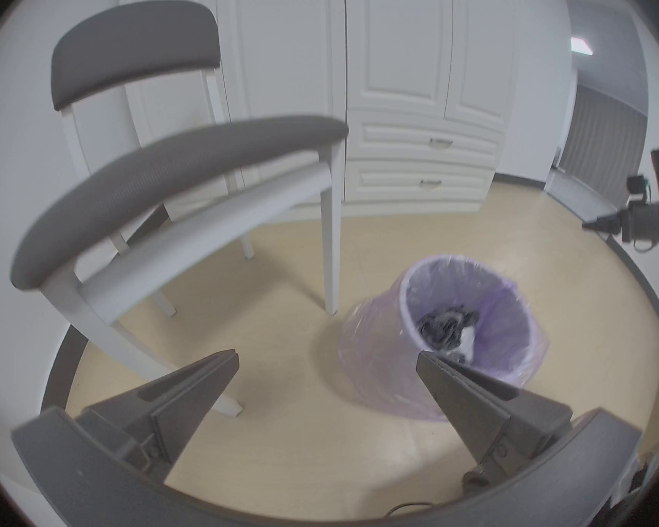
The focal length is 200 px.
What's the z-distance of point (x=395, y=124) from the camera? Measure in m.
0.61
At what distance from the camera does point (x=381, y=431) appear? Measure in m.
0.32
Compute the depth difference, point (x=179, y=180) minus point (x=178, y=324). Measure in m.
-0.38
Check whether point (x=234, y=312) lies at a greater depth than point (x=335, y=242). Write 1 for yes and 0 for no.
1
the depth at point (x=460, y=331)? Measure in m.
0.25
